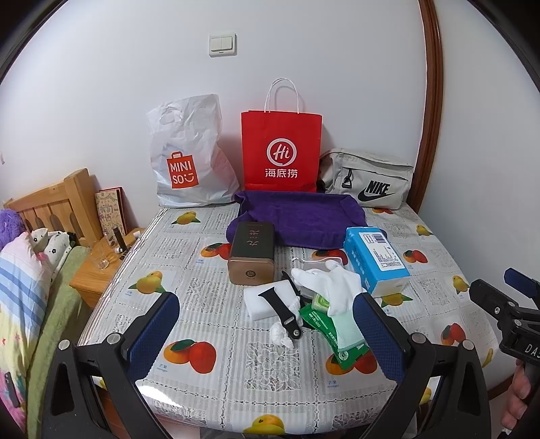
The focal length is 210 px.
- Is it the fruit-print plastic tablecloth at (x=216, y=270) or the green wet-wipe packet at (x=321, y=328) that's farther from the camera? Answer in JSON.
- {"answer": "fruit-print plastic tablecloth"}
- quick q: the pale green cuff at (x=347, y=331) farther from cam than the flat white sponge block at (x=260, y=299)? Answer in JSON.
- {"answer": false}
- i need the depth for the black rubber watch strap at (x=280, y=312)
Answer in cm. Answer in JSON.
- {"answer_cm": 30.2}
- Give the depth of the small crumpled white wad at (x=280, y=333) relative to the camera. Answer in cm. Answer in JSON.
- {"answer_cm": 28.7}
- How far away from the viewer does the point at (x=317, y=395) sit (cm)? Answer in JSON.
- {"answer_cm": 21.5}
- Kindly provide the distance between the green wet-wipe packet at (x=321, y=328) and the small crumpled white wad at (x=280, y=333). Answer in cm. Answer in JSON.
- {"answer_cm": 6.2}
